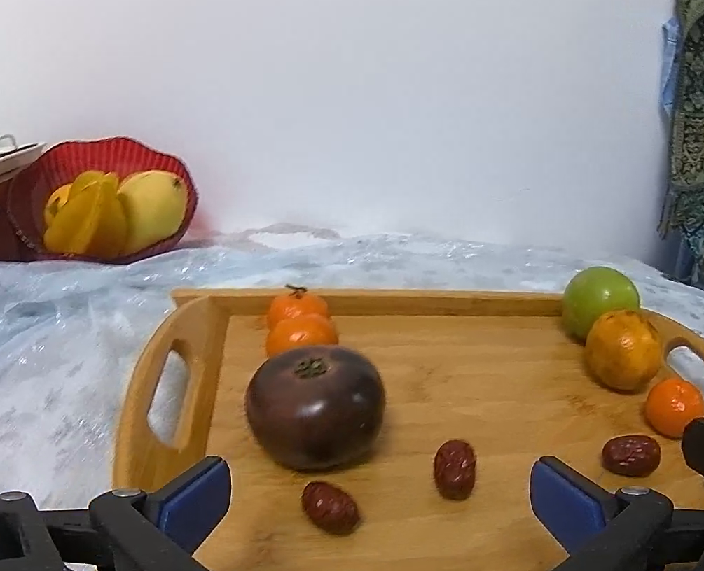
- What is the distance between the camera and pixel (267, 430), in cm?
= 21.7
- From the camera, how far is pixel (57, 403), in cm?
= 27.0
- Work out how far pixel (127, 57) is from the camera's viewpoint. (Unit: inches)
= 23.5
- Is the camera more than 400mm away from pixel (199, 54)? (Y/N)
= Y
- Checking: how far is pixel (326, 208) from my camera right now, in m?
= 0.703
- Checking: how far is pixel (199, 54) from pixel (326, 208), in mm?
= 271
